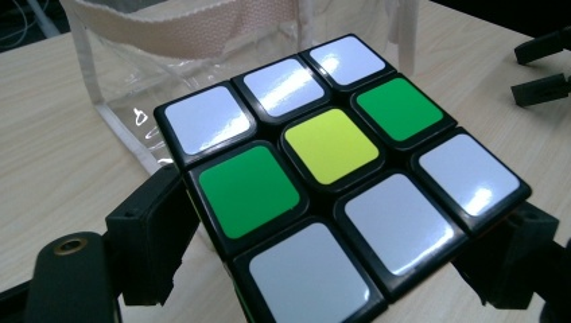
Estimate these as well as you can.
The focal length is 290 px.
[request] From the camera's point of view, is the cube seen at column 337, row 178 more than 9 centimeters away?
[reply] no
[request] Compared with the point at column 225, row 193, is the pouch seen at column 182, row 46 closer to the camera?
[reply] no
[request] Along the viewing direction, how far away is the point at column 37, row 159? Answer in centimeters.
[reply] 24 centimeters
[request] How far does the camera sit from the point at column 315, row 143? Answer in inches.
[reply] 3 inches
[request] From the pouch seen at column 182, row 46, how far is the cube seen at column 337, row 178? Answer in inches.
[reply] 5 inches
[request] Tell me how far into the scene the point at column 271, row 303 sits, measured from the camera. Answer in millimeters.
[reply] 52 millimeters
